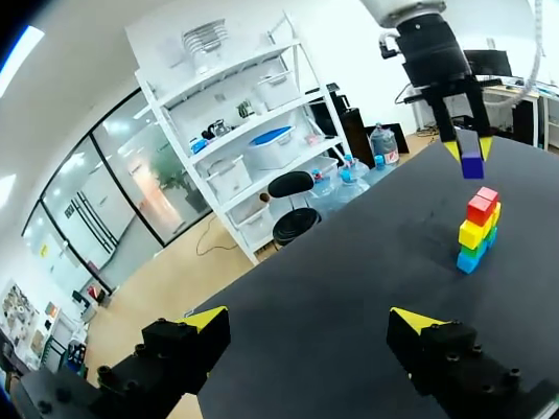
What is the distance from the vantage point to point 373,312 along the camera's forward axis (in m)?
0.289

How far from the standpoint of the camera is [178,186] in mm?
2937

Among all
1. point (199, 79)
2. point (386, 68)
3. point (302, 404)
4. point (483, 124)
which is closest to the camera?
point (483, 124)

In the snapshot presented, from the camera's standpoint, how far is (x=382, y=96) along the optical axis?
2.242 meters

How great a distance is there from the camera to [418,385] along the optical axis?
0.052 m

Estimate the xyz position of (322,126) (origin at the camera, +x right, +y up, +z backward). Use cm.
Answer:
(37.9, 77.7, -192.8)

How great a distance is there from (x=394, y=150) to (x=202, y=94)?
1.843m

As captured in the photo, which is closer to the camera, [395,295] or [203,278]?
[395,295]

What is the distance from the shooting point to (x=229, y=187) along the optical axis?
1.493 meters

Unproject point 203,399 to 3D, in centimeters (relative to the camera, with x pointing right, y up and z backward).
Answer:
(-15.1, -32.7, -26.3)

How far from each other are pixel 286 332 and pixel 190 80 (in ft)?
5.069

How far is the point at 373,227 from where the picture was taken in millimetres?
446

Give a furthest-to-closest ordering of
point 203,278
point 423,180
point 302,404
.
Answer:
point 203,278, point 423,180, point 302,404

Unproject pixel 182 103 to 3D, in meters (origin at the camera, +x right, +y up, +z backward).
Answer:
(-0.821, 0.879, -1.550)

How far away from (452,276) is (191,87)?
5.403 feet

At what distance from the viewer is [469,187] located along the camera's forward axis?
0.389 m

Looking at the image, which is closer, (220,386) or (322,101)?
(220,386)

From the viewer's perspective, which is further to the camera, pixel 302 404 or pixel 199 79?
pixel 199 79

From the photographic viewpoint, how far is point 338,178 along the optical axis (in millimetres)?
1462

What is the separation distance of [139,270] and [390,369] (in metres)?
3.667

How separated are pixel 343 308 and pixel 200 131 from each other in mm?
1762

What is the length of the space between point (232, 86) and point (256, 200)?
1.010 metres

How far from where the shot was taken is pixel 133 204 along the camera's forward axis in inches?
106.78
